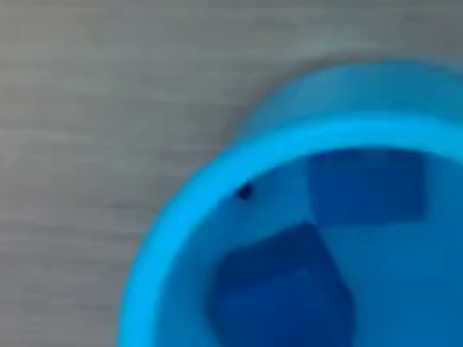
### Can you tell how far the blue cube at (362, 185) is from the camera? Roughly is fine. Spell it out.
two hundred fifty millimetres

